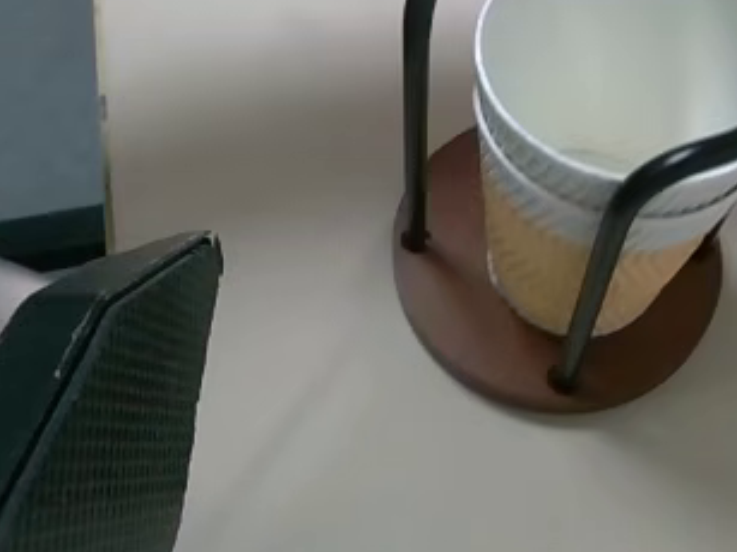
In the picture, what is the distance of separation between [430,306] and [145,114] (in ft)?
0.409

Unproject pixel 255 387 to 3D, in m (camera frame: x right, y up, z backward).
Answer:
(-0.032, -0.032, -0.287)

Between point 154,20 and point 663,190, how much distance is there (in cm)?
23.1

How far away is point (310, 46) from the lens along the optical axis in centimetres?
34.5

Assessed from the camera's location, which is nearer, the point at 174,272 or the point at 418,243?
the point at 174,272

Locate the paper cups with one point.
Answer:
(625, 135)

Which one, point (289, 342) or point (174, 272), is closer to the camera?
point (174, 272)

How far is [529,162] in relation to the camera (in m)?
0.204

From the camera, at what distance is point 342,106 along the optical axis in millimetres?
332

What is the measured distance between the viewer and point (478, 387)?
278mm

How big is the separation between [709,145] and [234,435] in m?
0.164

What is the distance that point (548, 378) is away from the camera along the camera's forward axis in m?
0.273

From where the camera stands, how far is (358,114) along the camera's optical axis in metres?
0.329

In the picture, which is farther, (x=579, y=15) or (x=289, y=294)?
(x=289, y=294)

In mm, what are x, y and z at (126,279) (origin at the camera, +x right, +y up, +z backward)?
(-21, 0, -84)

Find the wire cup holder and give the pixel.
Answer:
[519,363]

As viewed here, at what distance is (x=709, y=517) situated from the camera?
0.262 m

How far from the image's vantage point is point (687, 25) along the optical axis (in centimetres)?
21.5

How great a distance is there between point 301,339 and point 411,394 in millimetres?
38
